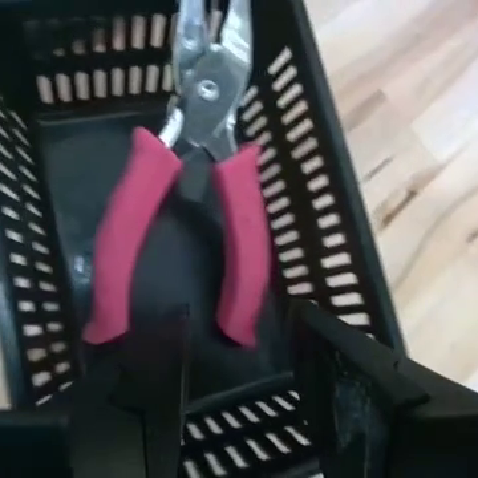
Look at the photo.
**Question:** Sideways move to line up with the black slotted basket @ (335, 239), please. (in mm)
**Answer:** Approximately 36 mm right.

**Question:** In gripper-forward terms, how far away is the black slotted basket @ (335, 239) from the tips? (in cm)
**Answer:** 4.8 cm from the fingertips.

